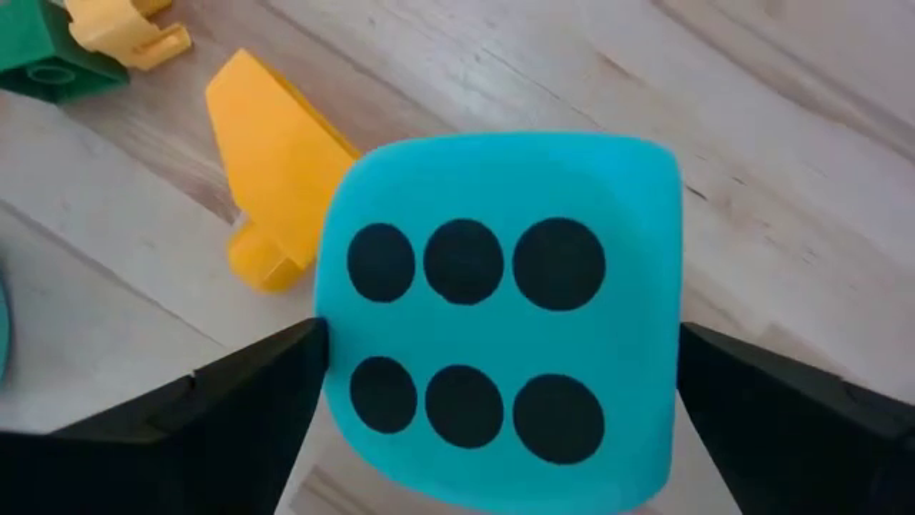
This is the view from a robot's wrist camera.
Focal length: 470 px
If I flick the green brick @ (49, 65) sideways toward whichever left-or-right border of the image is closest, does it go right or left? left
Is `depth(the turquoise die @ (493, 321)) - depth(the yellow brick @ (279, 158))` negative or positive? negative
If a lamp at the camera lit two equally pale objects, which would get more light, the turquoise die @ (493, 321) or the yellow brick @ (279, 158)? the turquoise die
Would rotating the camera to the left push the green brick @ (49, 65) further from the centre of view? no
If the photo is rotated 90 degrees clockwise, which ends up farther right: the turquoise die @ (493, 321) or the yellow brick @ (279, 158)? the yellow brick
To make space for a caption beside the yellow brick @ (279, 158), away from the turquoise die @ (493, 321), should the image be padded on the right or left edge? left
